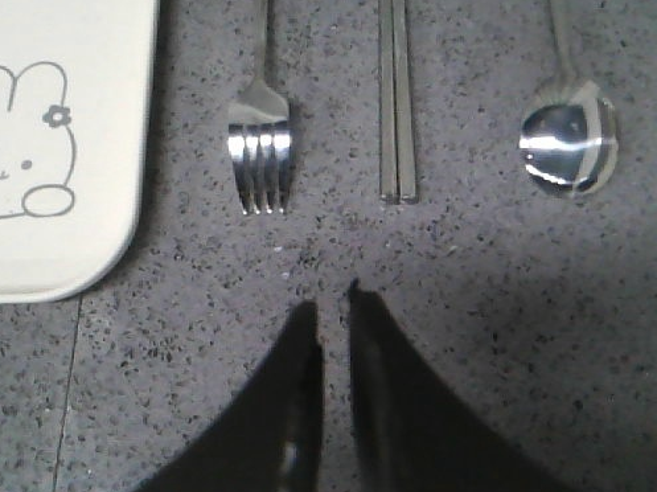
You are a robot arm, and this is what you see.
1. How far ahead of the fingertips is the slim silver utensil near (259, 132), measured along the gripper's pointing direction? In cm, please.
~14.1 centimeters
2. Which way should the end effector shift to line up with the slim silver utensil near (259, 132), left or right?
Left
